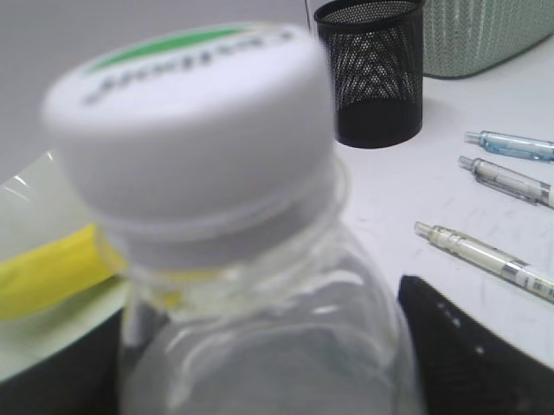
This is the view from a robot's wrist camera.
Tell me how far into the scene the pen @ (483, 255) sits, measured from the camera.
22.4 cm
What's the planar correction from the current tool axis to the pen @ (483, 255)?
Right 10.5 cm / down 3.8 cm
